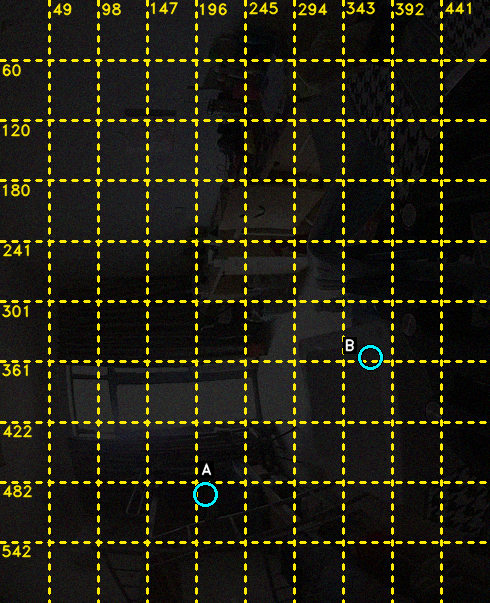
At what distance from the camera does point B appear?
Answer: 1.1 feet
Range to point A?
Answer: 10.3 feet
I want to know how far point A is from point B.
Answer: 12.4 feet
